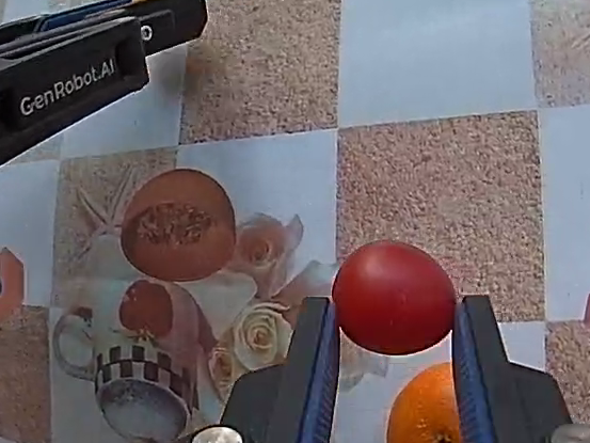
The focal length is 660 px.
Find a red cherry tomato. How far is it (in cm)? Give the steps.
Position in the image: (393, 294)
Edge pixels: (393, 241), (393, 354)
Apparent size = 354 − 241 = 113 px
Actual size ≈ 2.1 cm
Depth = focal length × actual size / apparent size = 660 × 2.1 / 113 = 12.3 cm
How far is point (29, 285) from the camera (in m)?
0.25
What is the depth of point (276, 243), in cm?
21.7
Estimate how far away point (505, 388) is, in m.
0.09
